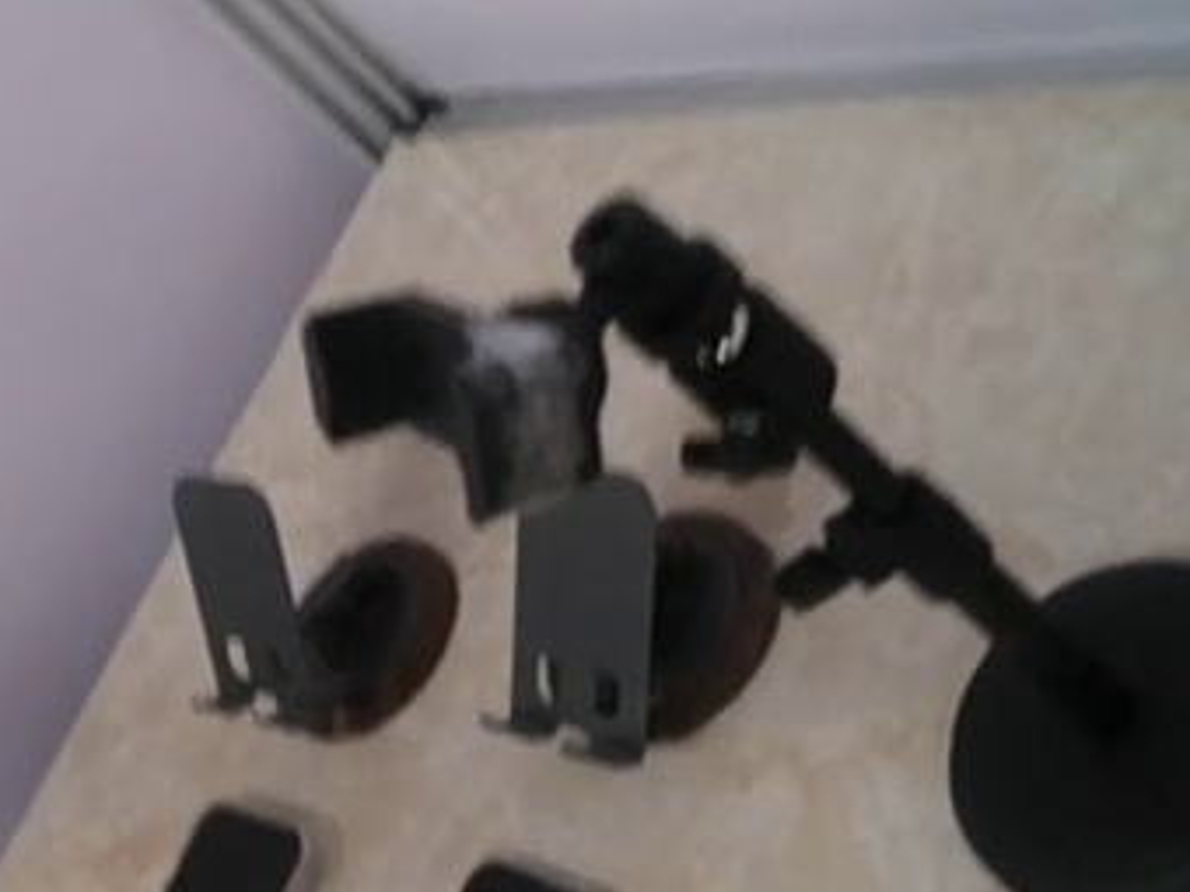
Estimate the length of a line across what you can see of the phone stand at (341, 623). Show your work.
True span ≈ 10.2 cm
Edges: (194, 589), (443, 648)
Span in pixels = √((443 − 194)² + (648 − 589)²) = 256 px
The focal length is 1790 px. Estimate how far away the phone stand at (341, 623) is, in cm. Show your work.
Depth = focal length × true span / span in pixels = 1790 × 10.2 / 256 = 71.3 cm
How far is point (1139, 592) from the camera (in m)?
0.494
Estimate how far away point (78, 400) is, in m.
0.894
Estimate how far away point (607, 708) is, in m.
0.603
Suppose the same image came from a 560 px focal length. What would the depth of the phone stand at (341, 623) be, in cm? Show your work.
Depth = focal length × true span / span in pixels = 560 × 10.2 / 256 = 22.3 cm
